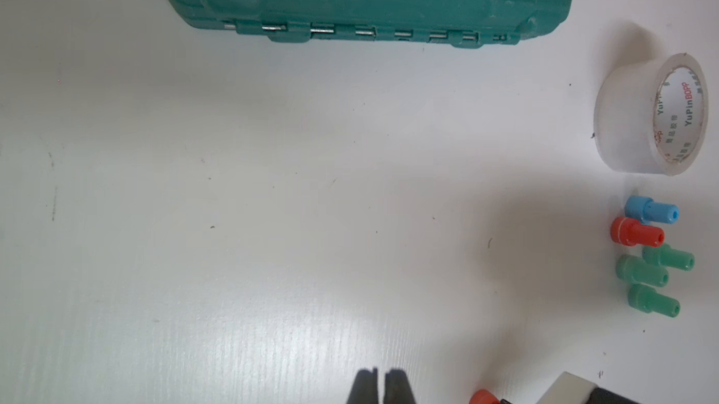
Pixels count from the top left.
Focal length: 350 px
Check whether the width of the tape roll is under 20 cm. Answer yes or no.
Yes.

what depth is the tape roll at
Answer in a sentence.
From the lens, the tape roll is about 28.3 cm away.

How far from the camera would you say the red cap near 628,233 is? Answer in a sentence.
The depth of the red cap near 628,233 is 33.5 cm.

